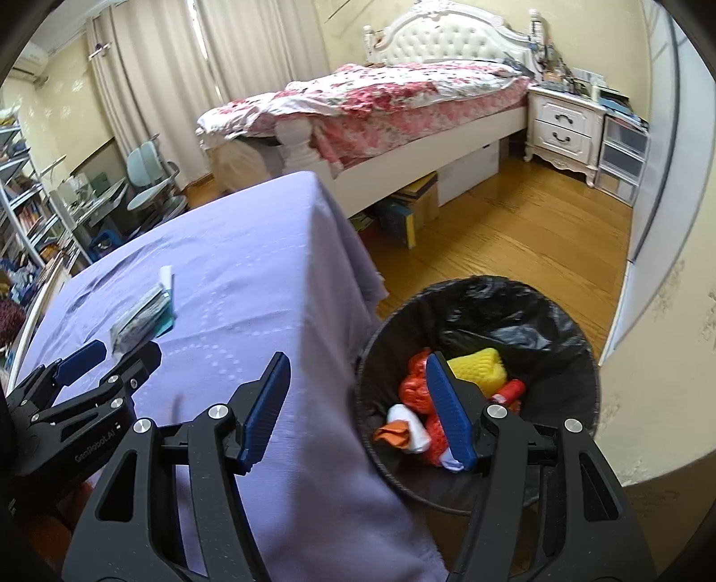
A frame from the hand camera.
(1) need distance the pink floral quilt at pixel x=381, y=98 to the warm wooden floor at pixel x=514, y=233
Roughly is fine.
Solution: approximately 78 cm
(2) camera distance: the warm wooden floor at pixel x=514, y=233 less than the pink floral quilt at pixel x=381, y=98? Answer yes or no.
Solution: no
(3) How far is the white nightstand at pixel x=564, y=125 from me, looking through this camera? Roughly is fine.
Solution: approximately 110 cm
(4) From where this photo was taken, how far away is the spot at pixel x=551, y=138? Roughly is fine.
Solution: approximately 122 cm
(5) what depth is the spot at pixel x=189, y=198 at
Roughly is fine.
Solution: approximately 223 cm
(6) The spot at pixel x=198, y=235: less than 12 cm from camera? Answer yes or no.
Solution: no
